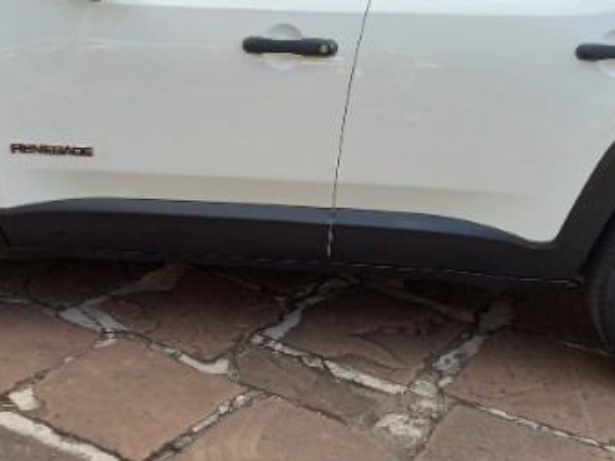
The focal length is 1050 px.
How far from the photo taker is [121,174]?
10.5 feet

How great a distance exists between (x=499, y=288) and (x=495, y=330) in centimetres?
49

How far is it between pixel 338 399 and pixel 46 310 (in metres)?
1.11

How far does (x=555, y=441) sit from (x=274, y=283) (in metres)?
1.24

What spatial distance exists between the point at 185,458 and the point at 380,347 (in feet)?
2.90

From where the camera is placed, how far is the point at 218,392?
3.20 metres

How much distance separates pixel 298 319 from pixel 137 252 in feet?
2.11

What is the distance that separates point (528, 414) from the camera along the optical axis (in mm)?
3187

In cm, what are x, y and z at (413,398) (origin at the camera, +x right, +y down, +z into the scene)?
(32, 50, 324)

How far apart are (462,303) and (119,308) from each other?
1227 mm

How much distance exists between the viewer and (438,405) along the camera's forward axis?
3.21 metres

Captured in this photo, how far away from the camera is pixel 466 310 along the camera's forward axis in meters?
3.82

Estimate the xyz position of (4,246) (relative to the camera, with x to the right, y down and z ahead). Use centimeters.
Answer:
(-97, 5, 336)

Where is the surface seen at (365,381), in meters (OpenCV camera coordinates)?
(0.18, 0.46, 3.31)

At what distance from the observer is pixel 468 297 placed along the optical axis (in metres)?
3.91

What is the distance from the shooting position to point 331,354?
345 cm

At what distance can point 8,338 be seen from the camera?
345cm

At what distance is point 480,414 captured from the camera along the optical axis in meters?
3.17
